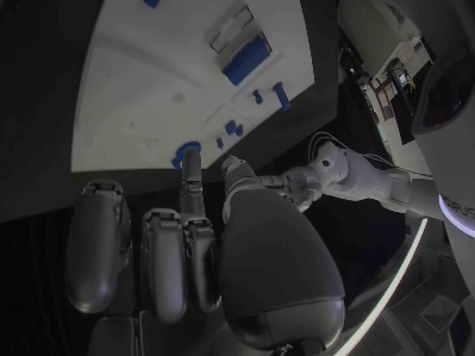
[request] Is the block more than 0.05 m in width? Reply YES or NO.
[reply] NO
[request] How far is the block from me, looking through this camera, in m? Roughly is fine.
[reply] 0.17 m
